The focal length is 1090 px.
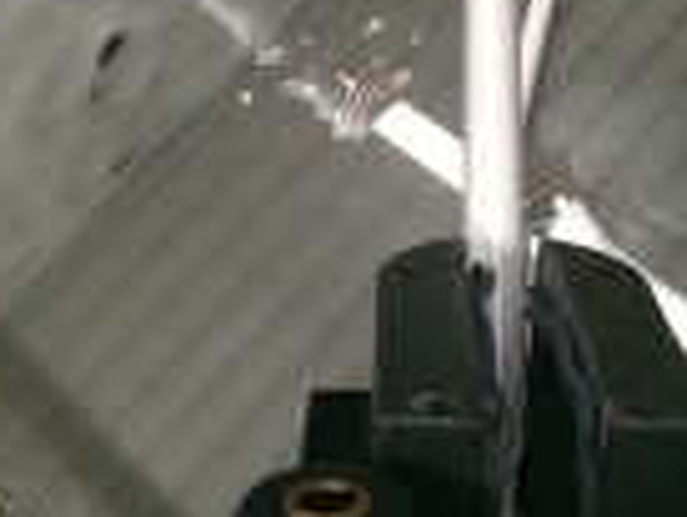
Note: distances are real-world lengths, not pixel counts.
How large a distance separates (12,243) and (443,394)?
0.545 ft

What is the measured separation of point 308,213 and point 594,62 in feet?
0.22

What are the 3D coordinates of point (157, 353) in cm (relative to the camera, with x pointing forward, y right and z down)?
(22.5, -3.8, 1.9)

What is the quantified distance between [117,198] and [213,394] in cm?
4.9

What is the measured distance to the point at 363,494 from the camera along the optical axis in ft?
0.23

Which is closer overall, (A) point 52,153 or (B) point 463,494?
(B) point 463,494

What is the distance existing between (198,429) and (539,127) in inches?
3.63

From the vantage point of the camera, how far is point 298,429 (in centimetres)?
21.4

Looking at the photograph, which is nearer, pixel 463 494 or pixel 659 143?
pixel 463 494

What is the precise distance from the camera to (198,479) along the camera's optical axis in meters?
0.21

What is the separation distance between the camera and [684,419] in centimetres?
7.3

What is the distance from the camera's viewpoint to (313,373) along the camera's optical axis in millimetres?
217

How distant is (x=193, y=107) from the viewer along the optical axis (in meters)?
0.24

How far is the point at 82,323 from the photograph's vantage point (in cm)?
23.0

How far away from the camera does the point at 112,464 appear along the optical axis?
0.22m

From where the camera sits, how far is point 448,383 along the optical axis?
0.260ft

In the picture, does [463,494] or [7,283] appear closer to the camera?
[463,494]

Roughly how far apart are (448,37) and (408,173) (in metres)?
0.03

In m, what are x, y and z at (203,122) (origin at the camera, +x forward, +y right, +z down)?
(0.239, -0.030, -0.030)

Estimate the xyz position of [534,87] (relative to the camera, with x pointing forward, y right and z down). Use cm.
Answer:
(22.7, 4.0, -3.6)
